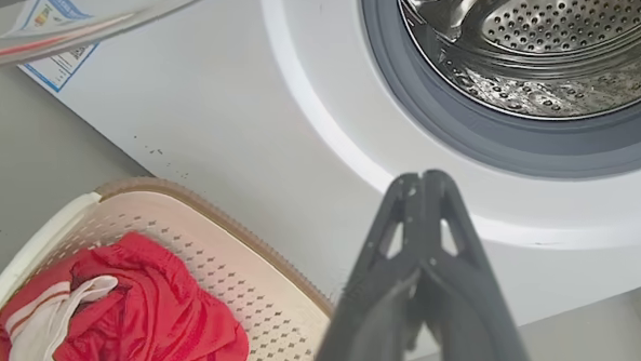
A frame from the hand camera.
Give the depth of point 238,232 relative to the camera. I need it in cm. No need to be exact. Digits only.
53
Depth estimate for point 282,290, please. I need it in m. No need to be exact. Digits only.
0.55
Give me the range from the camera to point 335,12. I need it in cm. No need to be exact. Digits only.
46
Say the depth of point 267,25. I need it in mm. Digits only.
464
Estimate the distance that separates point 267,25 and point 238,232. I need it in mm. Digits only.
193
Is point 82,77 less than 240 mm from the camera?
No.
